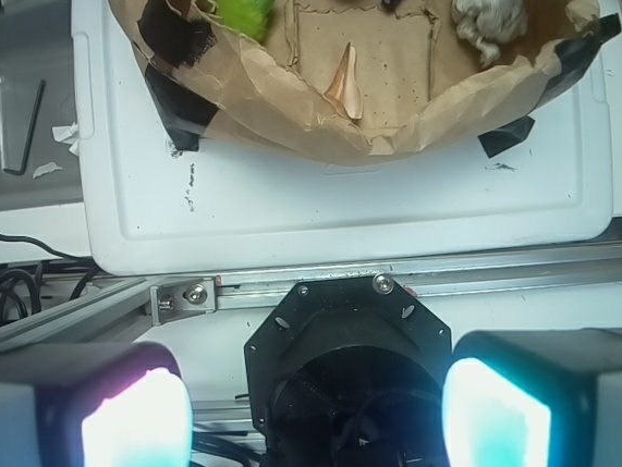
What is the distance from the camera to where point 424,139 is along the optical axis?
0.159 metres

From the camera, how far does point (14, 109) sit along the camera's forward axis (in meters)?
0.299

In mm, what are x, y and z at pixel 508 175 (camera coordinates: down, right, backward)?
(-47, 160, -289)

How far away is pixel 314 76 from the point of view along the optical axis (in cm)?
28.1

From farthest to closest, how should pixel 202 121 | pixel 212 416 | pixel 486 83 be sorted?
pixel 212 416, pixel 202 121, pixel 486 83

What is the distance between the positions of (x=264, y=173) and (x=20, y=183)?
8.63 inches

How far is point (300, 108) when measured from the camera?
0.159 metres

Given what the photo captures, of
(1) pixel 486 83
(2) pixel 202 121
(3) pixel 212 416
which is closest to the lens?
(1) pixel 486 83

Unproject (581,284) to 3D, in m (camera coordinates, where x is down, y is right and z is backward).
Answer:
(0.042, 0.221, -0.283)

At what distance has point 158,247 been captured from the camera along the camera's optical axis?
0.288 m

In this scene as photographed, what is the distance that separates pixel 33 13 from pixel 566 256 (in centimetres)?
51.9

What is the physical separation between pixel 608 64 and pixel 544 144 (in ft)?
0.331

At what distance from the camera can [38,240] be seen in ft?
0.963

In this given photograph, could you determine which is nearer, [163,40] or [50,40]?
[163,40]

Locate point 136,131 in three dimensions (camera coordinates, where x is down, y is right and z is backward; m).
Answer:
(-0.085, -0.145, -0.292)

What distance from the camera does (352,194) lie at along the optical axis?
11.38 inches

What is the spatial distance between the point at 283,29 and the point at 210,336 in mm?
249

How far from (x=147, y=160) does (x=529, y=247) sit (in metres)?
0.319

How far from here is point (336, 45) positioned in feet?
0.924

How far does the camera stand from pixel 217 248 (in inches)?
11.32

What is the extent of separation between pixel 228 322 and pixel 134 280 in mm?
83

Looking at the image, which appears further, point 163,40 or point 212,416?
point 212,416

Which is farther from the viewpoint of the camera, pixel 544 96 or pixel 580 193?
pixel 580 193
